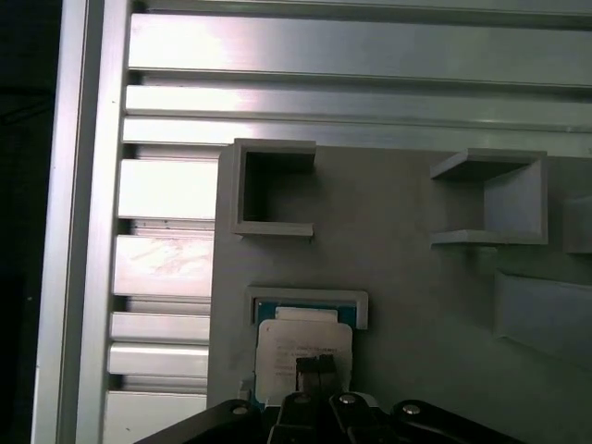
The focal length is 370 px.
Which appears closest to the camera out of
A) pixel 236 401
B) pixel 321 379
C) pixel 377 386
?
pixel 236 401

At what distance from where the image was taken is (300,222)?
0.184 meters

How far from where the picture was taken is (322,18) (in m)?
0.199

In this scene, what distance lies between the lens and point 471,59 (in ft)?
0.641

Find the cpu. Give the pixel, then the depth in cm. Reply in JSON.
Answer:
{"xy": [289, 341], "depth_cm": 16.6}

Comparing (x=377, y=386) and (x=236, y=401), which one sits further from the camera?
(x=377, y=386)

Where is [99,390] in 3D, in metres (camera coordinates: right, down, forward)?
(-0.100, 0.085, 0.187)

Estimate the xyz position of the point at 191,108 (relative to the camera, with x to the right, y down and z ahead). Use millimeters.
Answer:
(-55, -63, 195)

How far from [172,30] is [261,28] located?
0.157ft

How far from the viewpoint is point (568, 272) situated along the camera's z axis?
0.184m

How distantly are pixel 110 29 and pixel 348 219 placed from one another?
0.163m

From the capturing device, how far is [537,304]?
155mm

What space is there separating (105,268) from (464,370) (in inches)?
7.45

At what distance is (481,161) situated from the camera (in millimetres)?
150

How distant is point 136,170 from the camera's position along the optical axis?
0.632 ft

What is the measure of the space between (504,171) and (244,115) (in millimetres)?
130

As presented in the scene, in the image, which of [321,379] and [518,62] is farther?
[518,62]

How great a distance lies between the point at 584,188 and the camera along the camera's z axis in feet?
0.611
